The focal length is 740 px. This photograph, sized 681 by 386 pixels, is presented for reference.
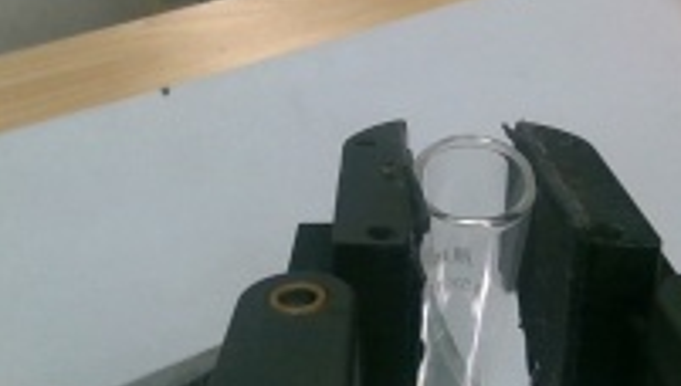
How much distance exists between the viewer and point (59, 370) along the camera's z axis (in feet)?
0.797

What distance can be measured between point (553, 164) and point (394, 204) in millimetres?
23

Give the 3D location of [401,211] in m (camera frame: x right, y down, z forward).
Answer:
(0.007, 0.002, 0.086)

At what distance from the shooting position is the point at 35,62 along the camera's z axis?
0.406 m

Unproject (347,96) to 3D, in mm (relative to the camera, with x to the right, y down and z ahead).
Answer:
(4, -45, 340)

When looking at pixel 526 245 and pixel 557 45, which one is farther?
pixel 557 45

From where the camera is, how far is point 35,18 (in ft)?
5.658

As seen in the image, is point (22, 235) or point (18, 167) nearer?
point (22, 235)

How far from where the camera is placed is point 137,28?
1.401ft

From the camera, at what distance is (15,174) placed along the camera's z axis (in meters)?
0.312

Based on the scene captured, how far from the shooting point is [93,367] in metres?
0.243

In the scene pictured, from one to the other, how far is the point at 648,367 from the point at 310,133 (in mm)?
254

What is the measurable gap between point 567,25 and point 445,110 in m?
0.096

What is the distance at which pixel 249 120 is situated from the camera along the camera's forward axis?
33.0cm

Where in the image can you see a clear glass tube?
(465, 279)

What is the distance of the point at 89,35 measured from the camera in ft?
1.387

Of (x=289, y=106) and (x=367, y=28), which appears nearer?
(x=289, y=106)

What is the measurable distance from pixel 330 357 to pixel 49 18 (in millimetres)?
1832
